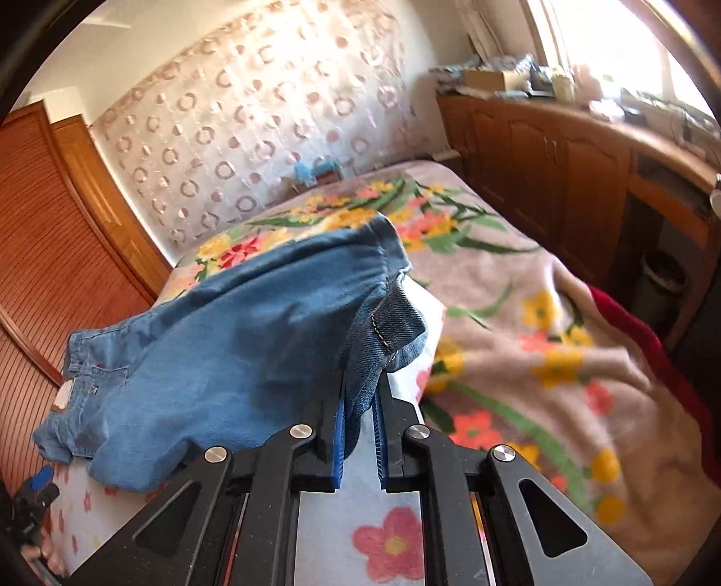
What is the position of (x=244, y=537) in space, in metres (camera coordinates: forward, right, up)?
(0.040, -0.023, -0.046)

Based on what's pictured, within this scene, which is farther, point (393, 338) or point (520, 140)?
point (520, 140)

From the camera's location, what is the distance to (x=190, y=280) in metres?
1.087

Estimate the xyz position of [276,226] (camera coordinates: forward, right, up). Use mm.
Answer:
(1154, -354, 348)

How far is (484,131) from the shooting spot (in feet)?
3.980

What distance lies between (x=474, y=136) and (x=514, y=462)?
1744mm

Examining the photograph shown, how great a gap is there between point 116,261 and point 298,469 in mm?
1497

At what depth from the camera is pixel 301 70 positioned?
50.80 inches

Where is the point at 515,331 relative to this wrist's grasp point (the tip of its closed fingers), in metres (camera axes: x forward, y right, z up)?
(0.280, 0.244, 0.000)

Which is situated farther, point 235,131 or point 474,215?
point 235,131

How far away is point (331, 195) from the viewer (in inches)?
47.05

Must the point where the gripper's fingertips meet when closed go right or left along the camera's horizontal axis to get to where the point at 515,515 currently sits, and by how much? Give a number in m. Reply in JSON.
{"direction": "right", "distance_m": 0.033}

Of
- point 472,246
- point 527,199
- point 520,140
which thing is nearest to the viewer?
point 472,246

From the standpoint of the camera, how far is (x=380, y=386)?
0.100 metres

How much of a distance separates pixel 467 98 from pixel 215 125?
5.079 feet

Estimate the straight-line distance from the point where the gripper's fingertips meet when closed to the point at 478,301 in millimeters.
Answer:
423

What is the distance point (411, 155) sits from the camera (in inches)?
67.81

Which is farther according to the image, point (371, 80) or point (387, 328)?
point (371, 80)

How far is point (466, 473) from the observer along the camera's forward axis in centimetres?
6.5

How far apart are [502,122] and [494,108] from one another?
8.1 centimetres

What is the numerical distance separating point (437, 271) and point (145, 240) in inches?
88.61

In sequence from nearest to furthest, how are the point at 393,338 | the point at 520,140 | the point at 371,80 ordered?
the point at 393,338 < the point at 520,140 < the point at 371,80

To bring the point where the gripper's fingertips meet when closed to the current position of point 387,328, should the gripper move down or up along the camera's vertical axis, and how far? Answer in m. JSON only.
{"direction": "up", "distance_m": 0.029}

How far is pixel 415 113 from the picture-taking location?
5.040 ft

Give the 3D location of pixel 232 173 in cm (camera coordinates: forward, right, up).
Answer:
(168.5, -87.3, 92.3)

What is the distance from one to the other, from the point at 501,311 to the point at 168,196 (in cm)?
221.5

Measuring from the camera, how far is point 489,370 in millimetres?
337
